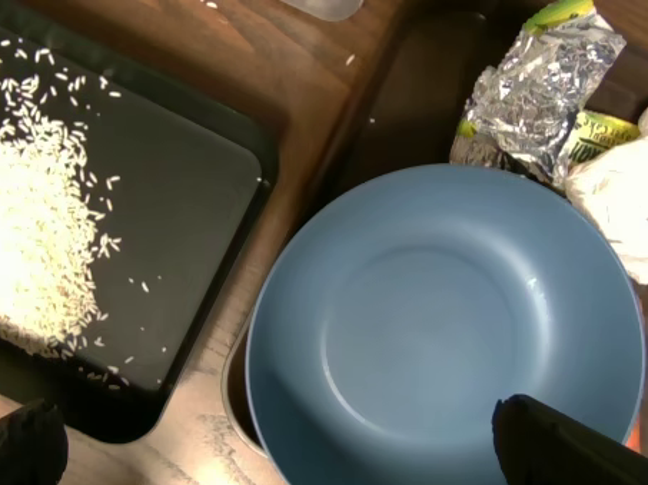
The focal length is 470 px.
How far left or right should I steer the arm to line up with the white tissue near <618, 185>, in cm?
right by 18 centimetres
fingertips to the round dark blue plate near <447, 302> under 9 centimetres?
no
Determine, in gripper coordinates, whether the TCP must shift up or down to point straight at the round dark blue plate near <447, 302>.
down
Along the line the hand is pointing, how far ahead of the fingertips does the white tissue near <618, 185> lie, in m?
~0.17 metres
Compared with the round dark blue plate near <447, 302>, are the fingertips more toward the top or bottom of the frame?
bottom
